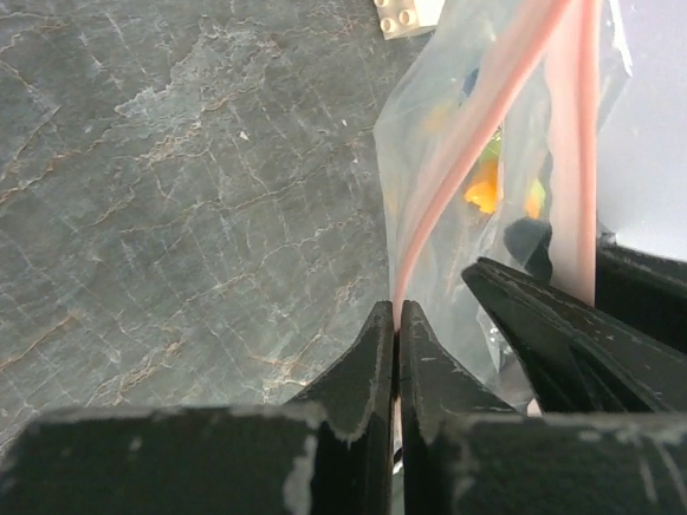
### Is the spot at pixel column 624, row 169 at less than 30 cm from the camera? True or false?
false

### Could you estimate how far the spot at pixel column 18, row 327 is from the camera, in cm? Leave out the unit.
20.2

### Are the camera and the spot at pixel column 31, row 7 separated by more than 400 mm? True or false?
false

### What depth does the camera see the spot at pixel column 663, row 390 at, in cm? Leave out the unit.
9.3

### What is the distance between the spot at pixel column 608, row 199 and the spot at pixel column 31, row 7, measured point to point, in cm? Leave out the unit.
62.3

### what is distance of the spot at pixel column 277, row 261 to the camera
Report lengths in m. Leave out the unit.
0.280

